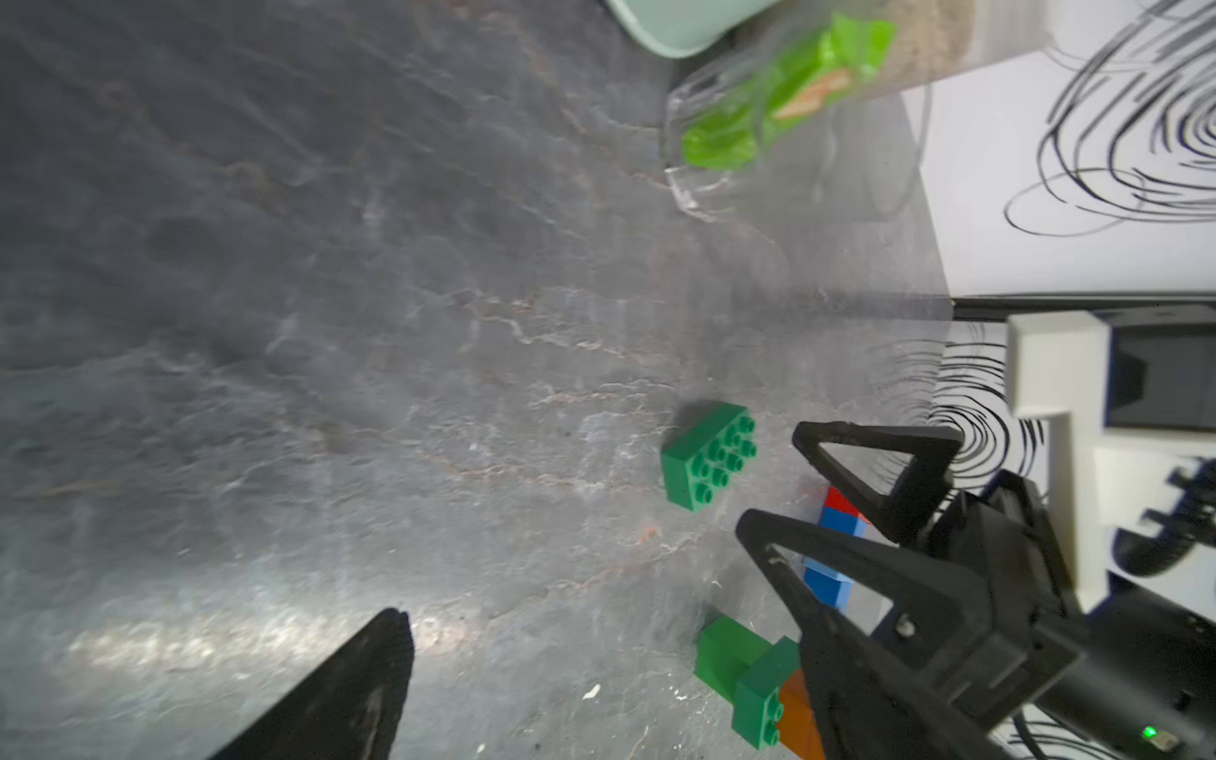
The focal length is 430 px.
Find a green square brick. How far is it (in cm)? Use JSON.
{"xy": [711, 452], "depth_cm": 23.7}
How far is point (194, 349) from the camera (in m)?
0.106
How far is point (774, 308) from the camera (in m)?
0.301
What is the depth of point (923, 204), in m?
0.510
